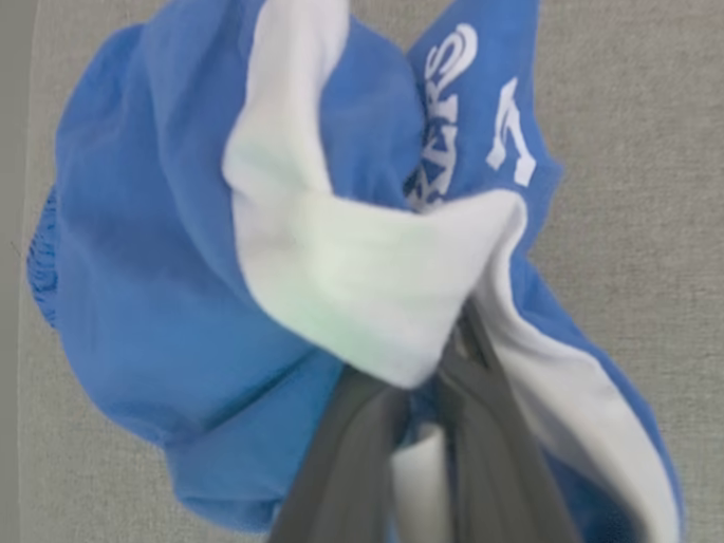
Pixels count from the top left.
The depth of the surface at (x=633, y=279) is 0.182 meters.
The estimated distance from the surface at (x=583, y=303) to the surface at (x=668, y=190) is 0.052 meters.
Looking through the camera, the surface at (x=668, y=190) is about 0.180 meters away.
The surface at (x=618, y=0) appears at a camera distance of 0.188 meters.
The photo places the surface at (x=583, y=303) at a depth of 0.187 meters.
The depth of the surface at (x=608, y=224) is 0.185 meters.
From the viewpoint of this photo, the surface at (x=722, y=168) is 0.175 meters away.
